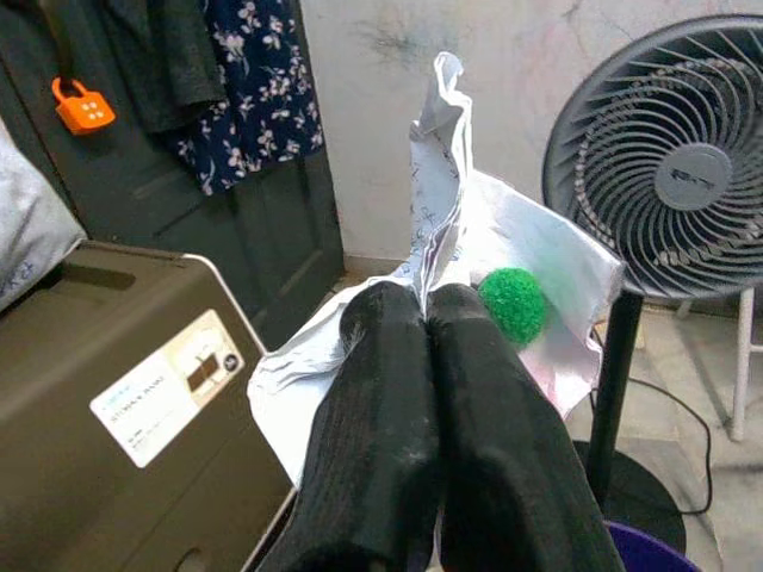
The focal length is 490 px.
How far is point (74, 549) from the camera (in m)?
0.26
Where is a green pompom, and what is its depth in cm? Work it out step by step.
Location: (515, 304)
Opposite edges: (494, 271), (538, 333)
Span in the image = sqrt((538 - 494)^2 + (333 - 271)^2) = 76 px
Actual span ≈ 1.8 cm
Distance = focal length * actual span / span in the image = 490 * 1.8 / 76 = 11.6 cm
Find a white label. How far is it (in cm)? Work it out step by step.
Location: (168, 389)
Opposite edges: (113, 437), (232, 340)
Span in the image = sqrt((232 - 113)^2 + (437 - 340)^2) = 154 px
Actual span ≈ 9.8 cm
Distance = focal length * actual span / span in the image = 490 * 9.8 / 154 = 31.2 cm
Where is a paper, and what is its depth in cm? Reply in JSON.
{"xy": [476, 262], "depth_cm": 12.2}
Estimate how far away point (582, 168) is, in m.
0.49
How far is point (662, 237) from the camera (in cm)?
48.2
